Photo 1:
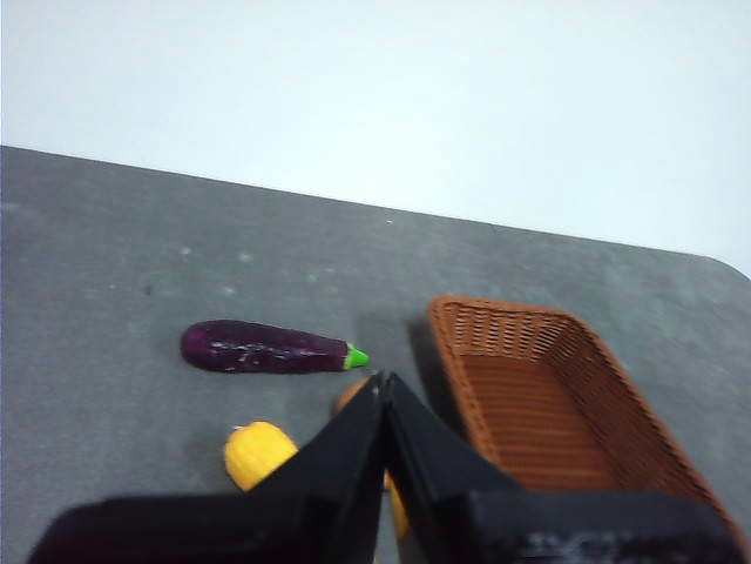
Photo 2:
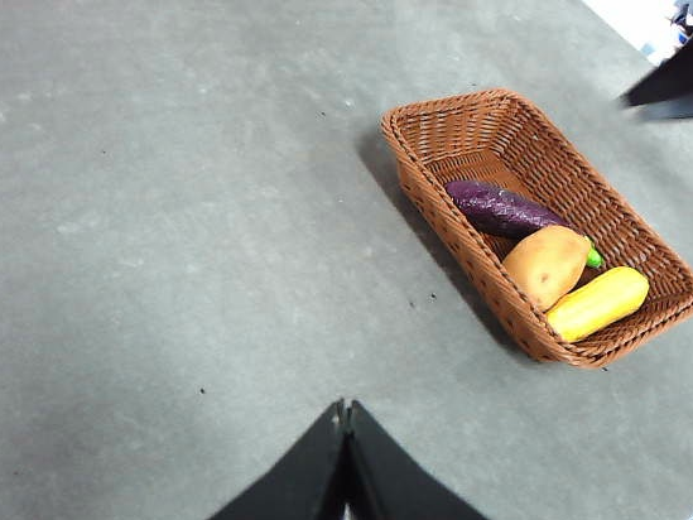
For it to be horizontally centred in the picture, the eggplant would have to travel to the left.
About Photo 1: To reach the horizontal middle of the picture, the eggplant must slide right.
